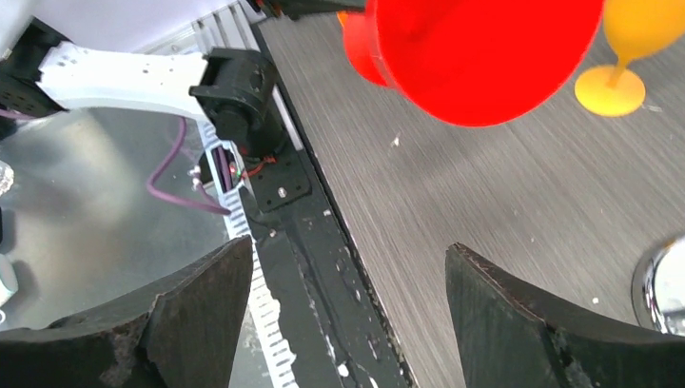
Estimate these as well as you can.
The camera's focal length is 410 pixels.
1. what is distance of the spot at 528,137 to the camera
Around 48.0 centimetres.
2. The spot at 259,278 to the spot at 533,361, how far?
Around 42.9 centimetres.
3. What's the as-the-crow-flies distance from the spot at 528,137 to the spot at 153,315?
Around 48.3 centimetres.
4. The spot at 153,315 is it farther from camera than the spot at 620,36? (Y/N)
N.
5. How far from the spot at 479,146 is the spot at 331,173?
Around 18.4 centimetres.
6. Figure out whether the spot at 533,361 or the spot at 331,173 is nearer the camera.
The spot at 533,361.
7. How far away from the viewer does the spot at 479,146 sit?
Around 48.9 centimetres.
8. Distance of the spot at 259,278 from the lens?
Around 47.8 centimetres.
